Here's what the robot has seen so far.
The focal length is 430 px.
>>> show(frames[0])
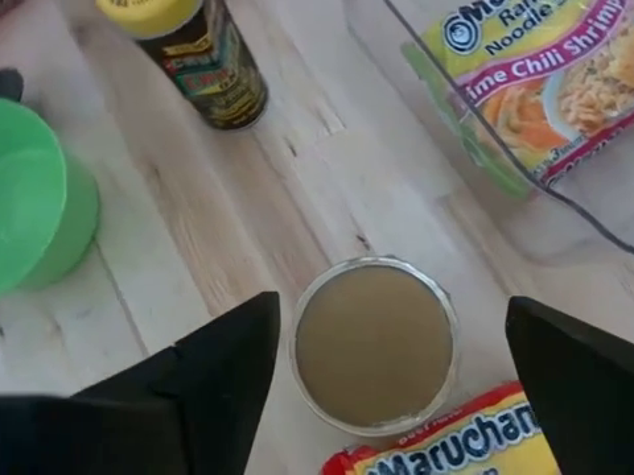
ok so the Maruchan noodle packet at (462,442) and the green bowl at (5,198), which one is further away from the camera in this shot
green bowl

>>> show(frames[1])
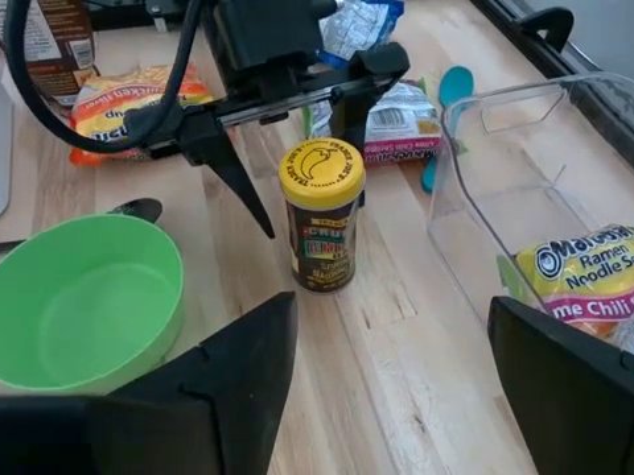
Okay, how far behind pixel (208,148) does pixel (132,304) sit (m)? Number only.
0.051

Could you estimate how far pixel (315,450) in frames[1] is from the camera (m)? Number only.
0.259

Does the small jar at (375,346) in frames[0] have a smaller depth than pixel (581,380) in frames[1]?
no

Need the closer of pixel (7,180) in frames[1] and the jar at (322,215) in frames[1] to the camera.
jar at (322,215) in frames[1]

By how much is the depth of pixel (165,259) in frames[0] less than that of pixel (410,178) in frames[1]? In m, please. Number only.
0.109

